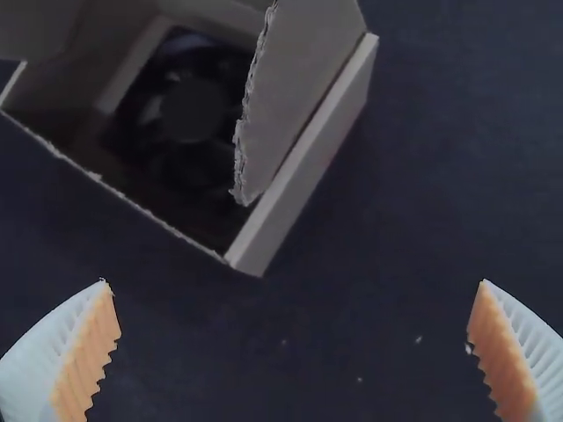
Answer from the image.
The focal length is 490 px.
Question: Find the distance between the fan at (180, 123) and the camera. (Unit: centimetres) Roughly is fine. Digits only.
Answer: 27

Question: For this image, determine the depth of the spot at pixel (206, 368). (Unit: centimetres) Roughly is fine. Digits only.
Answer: 28

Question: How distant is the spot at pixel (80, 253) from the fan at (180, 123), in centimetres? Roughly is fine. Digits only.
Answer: 11

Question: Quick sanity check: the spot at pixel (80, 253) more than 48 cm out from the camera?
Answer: No

